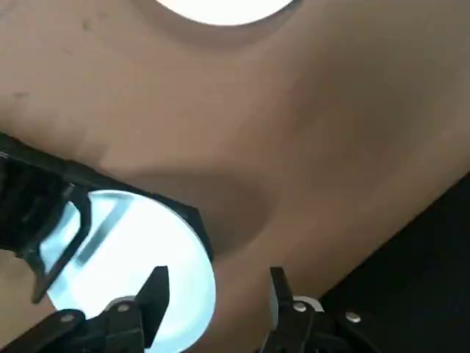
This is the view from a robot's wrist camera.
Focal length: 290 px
### Where does the white plate at pixel (147,237) sit laterally compared with the fingertips? Tell me briefly.
8.4 centimetres to the left, approximately.

### Still short of the white plate at pixel (147,237) after the jaws advance 10 centimetres straight ahead? (yes/no)
yes

